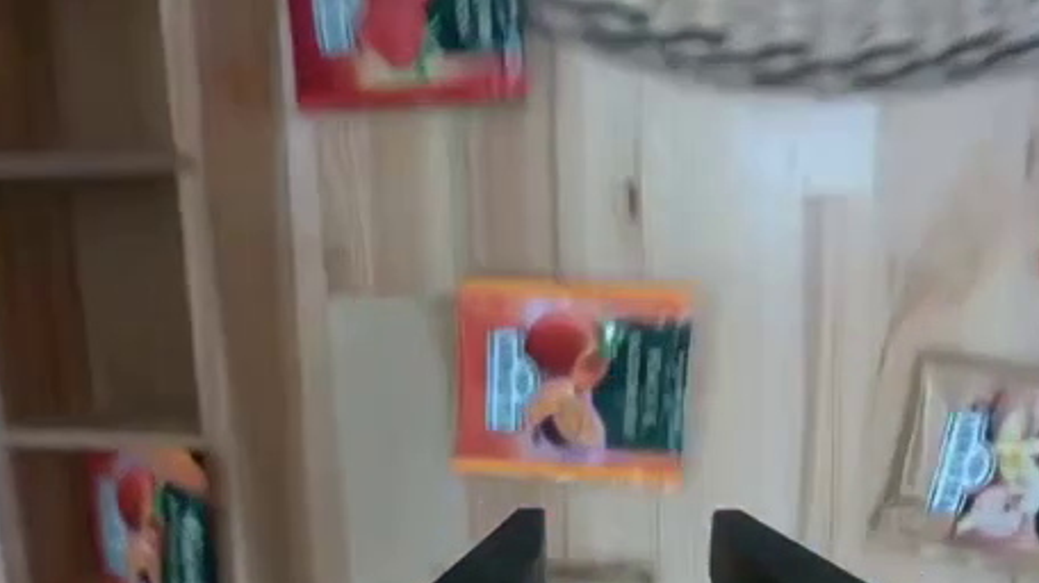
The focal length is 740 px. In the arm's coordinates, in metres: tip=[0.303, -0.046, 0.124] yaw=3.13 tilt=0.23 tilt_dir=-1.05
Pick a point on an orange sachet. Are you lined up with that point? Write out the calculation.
Orange sachet: at (575, 383)
Going straight down, the gripper lands at: (638, 396)
Offset right in the image: about -0.020 m
Offset up in the image: about 0.004 m
Image right, in the arm's axes = (cos(yaw), sin(yaw)) = (cos(3.13), sin(3.13)) = (-1.000, 0.012)
Image up, in the arm's axes = (-sin(yaw), cos(yaw)) = (-0.012, -1.000)
Move = offset right * image right + offset up * image up = -0.020 * (-1.000, 0.012) + 0.004 * (-0.012, -1.000) = (0.020, -0.004) m
Target = tip + move = (0.303, -0.046) + (0.020, -0.004) = (0.323, -0.050) m
Length of the move = sqrt(0.020^2 + (-0.004)^2) = 0.02040 m
Lined up (within 0.02 m)? 0.02040 >= 0.02, so no
